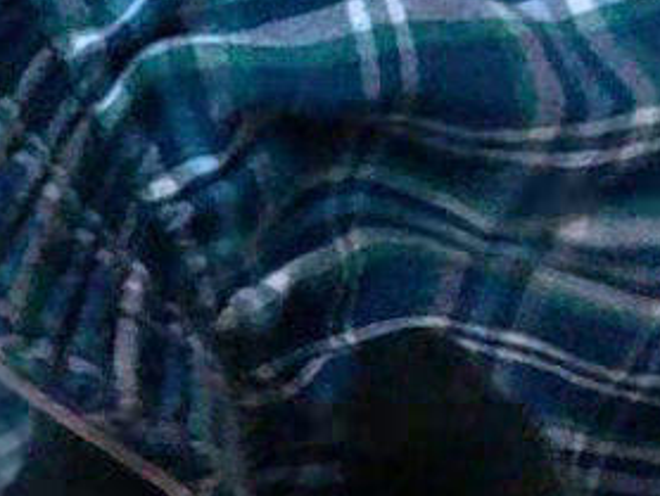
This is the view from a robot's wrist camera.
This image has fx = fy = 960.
what is distance of the cloth near [371, 117] to the camera
Roughly is fine.
The camera is 9 cm from the cloth near [371, 117].
How far is the spot at [411, 179] from me, looking through this camera? Roughly is fine.
10 cm.
Based on this photo, what's the distance between the spot at [198, 314] and the spot at [295, 269]? Roughly is fine.
That's roughly 1 cm.
